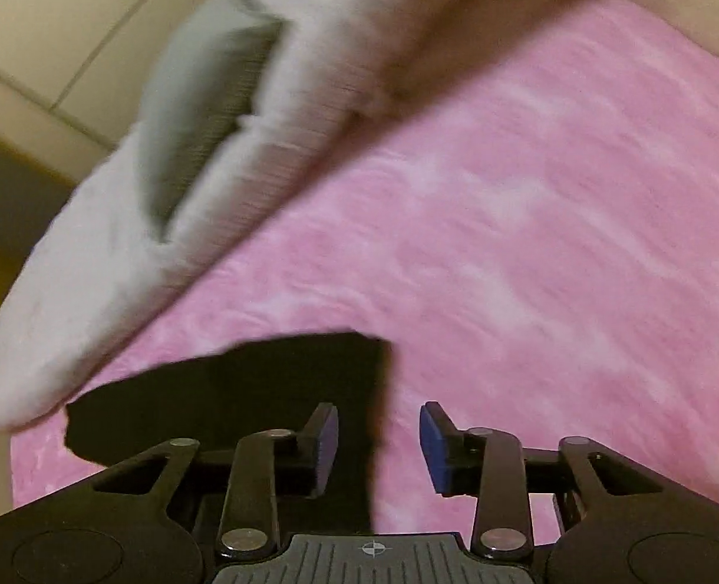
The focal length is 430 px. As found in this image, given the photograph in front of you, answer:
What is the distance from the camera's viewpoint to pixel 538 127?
0.473m

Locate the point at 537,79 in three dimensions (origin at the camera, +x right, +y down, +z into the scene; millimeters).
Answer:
(231, -282, 495)

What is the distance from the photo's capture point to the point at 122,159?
0.899 metres

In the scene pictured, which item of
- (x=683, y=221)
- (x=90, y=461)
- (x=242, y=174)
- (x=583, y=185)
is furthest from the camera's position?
(x=90, y=461)

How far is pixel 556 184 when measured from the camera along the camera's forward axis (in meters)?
0.438

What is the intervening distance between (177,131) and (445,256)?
0.410 meters

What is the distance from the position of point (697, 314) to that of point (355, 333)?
37.3 centimetres

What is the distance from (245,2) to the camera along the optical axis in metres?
0.529

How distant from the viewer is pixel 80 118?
157.7 cm

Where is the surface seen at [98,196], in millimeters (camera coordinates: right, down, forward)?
(-637, -236, 913)

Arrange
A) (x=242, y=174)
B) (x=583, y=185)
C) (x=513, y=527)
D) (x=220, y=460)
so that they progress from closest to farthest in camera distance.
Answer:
(x=513, y=527) < (x=220, y=460) < (x=583, y=185) < (x=242, y=174)

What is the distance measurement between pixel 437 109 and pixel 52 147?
1909 millimetres

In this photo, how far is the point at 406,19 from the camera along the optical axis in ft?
1.480

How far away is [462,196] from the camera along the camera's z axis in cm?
49.8

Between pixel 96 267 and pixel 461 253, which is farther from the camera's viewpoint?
pixel 96 267

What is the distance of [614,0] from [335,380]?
2.178 ft

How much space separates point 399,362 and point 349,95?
1.056 ft

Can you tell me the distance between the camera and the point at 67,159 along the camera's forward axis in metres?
1.683

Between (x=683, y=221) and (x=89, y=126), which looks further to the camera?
(x=89, y=126)

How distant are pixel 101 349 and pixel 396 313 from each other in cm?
58.0

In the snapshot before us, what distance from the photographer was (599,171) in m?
0.413

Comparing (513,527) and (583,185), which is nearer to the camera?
(513,527)

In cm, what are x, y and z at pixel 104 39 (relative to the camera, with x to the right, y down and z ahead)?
(-107.3, -106.3, 138.1)
